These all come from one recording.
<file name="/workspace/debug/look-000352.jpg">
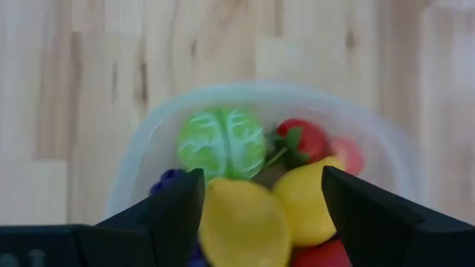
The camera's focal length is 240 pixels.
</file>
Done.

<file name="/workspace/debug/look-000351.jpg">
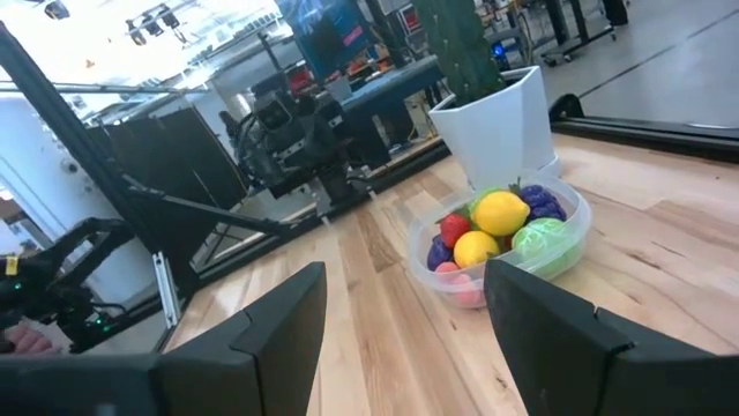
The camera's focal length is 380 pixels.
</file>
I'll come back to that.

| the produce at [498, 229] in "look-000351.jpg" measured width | 4.5 cm |
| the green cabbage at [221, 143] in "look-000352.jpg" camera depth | 12.9 cm |
